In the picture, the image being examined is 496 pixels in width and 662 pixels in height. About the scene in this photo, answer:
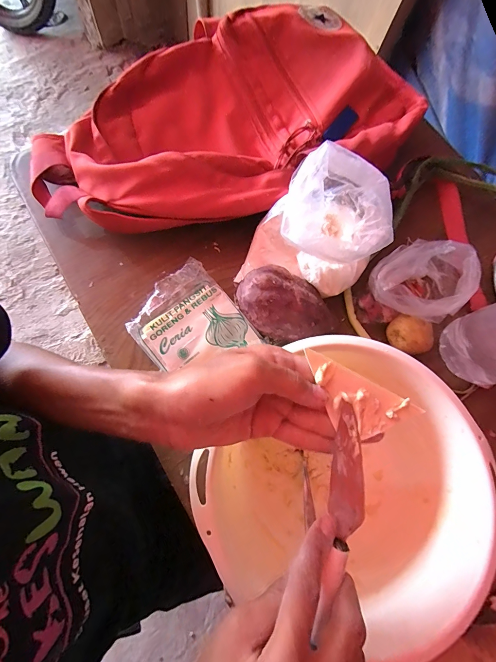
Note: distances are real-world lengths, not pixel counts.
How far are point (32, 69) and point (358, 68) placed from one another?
5.729 feet

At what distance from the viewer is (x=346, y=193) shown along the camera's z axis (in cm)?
34.1

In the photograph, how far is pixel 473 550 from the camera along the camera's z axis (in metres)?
0.276

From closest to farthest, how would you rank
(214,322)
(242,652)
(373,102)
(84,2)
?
(242,652) → (214,322) → (373,102) → (84,2)

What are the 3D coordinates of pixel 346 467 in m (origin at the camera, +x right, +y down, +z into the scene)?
(0.068, 0.094, 0.227)

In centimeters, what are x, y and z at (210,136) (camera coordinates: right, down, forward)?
(-5.7, -29.3, 46.0)

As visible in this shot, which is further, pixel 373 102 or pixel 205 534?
pixel 373 102

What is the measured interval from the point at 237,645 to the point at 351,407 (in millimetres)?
157

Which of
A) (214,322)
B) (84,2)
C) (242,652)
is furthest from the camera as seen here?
(84,2)

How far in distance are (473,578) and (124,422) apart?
0.981ft

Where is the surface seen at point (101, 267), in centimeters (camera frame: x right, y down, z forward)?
(-19.2, -8.3, 40.7)

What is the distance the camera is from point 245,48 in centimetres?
44.5

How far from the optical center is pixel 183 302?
0.344 metres

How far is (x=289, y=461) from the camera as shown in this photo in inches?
13.92

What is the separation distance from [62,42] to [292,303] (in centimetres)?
204.8

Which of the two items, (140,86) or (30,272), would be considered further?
(30,272)

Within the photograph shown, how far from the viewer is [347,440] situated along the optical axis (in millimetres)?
228

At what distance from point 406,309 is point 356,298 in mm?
65

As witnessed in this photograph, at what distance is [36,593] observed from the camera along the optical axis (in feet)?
0.680

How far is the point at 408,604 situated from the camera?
27.8cm

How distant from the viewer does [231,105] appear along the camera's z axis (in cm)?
44.6

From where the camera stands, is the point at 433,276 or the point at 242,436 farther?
the point at 433,276

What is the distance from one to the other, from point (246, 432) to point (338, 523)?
85 millimetres
